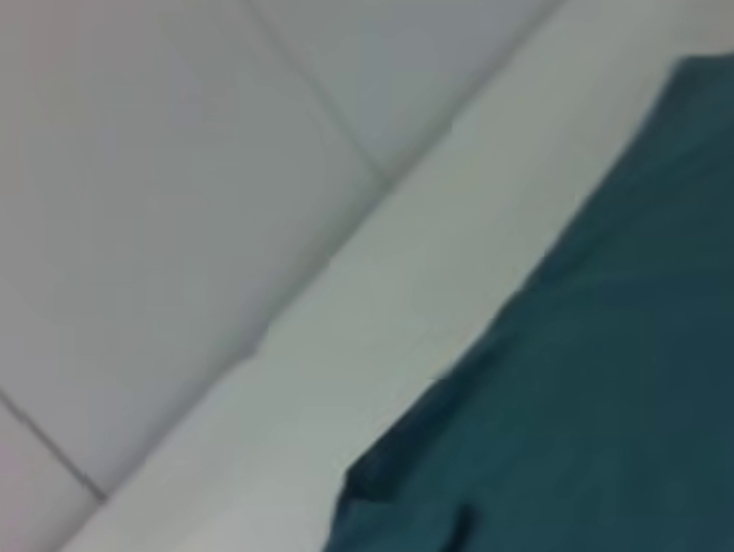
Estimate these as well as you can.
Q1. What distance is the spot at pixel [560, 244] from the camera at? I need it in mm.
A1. 716

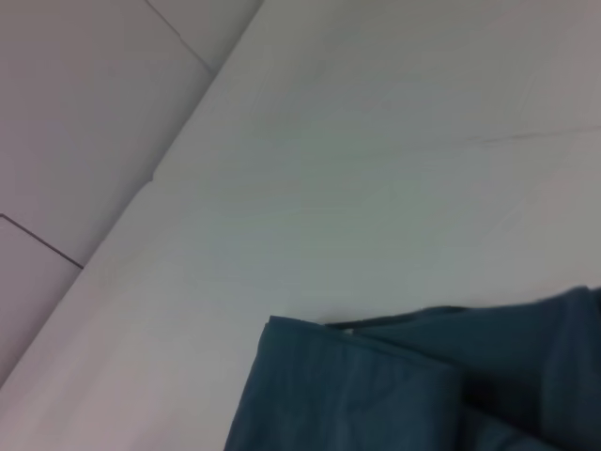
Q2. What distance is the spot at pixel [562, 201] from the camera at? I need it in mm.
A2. 360

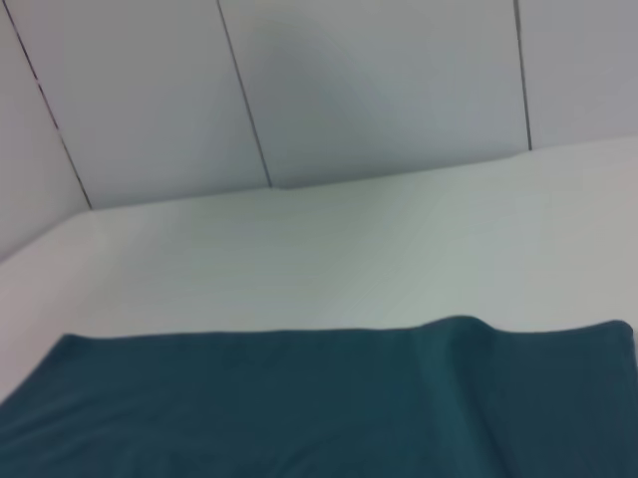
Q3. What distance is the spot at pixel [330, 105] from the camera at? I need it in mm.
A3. 869

